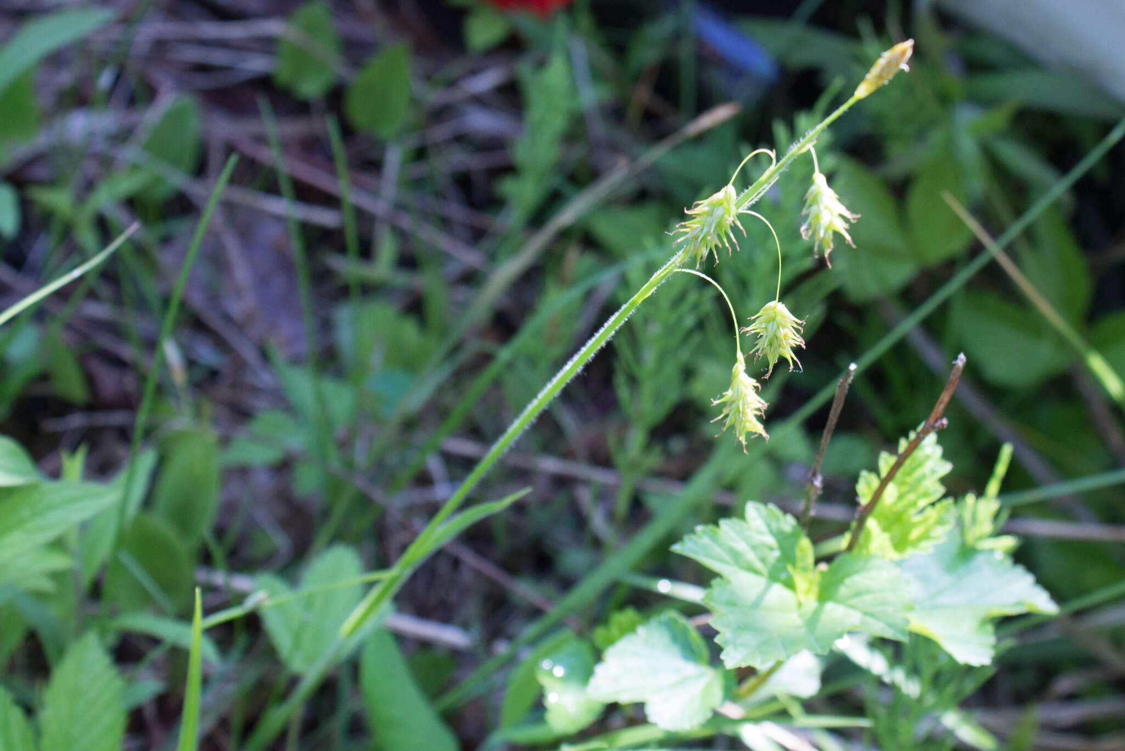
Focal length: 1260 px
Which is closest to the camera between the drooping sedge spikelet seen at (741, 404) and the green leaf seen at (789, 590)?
The drooping sedge spikelet.
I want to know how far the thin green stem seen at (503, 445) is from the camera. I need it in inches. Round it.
9 inches.
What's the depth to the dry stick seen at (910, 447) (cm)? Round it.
23 centimetres.
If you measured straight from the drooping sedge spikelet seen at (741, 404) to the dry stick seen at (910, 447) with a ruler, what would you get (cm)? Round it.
5 centimetres.
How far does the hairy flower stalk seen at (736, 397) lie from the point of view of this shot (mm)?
202 millimetres.
